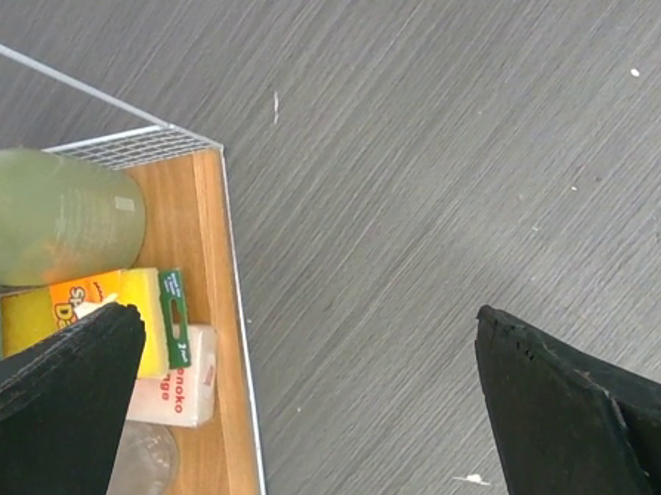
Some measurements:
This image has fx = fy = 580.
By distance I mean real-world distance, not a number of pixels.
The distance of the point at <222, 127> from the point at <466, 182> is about 18.7 centimetres.
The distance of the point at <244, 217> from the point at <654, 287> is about 27.7 centimetres.
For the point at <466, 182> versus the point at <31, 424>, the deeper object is the point at <466, 182>.
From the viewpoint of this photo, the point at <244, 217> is 43.4 centimetres away.
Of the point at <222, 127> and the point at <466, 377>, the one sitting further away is the point at <222, 127>.
